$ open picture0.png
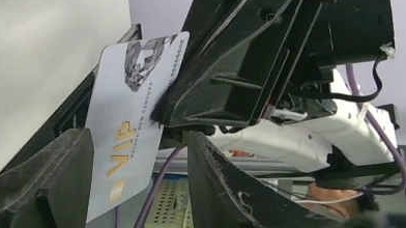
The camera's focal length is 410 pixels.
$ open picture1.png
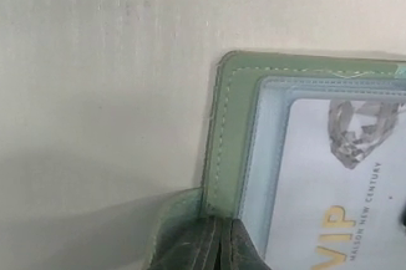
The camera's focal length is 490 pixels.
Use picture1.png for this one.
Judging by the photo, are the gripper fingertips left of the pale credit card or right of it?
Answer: left
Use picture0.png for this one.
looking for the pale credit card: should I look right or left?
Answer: left
